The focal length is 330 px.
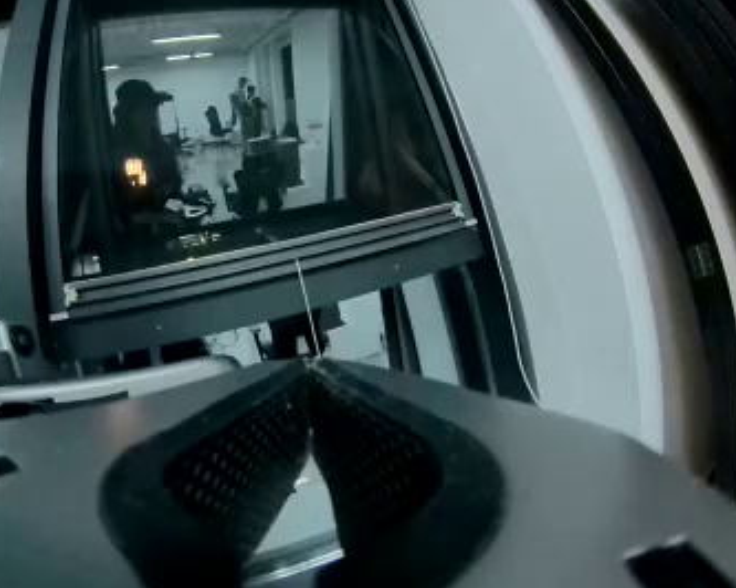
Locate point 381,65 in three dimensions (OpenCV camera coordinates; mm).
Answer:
(55, -584, 736)

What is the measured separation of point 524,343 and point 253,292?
2.037ft

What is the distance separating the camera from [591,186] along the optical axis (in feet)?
1.765

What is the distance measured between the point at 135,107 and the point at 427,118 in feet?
2.233

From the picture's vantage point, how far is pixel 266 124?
2.103 ft

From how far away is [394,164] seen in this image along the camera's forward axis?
769 millimetres

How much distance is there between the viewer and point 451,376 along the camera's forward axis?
1.071m

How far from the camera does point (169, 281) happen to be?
51.2 cm

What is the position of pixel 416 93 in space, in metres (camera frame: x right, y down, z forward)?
(0.136, -0.478, 0.722)

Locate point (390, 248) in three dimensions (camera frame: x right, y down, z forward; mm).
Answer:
(46, -90, 682)

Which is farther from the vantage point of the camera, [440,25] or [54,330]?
[440,25]

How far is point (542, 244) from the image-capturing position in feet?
2.211

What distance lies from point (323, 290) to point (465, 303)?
450 mm

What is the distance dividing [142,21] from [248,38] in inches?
10.82

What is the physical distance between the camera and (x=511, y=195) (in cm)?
69.7

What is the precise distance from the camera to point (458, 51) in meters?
0.648

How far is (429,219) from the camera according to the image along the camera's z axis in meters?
0.719

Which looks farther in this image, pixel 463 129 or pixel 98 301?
pixel 463 129

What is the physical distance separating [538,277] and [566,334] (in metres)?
0.133

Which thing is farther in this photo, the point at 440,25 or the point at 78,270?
the point at 440,25

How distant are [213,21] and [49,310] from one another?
2.453 feet
